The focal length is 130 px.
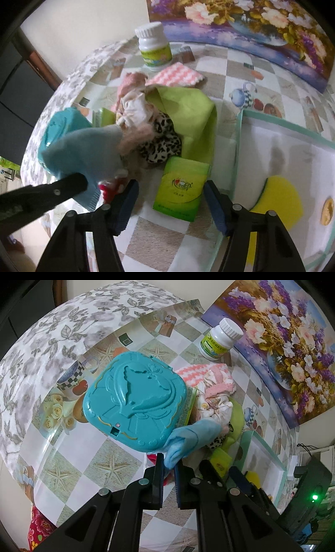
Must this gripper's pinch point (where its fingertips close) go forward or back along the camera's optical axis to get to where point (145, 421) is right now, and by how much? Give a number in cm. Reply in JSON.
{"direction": "back", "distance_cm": 3.2}

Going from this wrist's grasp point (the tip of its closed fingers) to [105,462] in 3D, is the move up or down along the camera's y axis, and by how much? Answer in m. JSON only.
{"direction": "down", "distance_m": 0.019}

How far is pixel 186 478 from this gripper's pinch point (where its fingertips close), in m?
0.051

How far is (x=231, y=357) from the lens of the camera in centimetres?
29.7

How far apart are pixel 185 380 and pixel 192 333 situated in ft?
0.607

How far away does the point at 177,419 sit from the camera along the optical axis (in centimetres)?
11.1

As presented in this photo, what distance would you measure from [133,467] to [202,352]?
0.267 meters

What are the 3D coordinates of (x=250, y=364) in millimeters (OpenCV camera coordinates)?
(281, -200, 331)

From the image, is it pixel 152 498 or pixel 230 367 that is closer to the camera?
pixel 152 498

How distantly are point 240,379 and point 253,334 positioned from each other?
0.173 m

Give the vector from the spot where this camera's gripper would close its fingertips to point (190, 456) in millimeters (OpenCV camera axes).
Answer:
(39, 18, 71)

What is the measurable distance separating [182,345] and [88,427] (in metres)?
0.243

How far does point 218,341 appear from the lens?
19.9cm

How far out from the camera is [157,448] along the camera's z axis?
0.101 m

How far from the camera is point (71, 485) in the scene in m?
0.133

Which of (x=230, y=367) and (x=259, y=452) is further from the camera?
(x=230, y=367)

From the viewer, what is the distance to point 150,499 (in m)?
0.066

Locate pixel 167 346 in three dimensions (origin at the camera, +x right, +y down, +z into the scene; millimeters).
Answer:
(2, -157, 227)

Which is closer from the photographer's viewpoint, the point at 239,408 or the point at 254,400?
the point at 239,408

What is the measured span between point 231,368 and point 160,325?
0.205 m

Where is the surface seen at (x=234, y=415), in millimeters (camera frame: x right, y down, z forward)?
(115, -15, 198)

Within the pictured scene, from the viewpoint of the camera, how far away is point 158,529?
0.518 feet

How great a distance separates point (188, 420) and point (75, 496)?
0.645ft

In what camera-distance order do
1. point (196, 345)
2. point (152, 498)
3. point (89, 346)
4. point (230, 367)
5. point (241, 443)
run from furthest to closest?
point (230, 367), point (196, 345), point (241, 443), point (89, 346), point (152, 498)

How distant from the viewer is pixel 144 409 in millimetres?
99

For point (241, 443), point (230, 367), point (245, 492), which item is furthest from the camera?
point (230, 367)

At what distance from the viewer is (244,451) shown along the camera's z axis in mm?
213
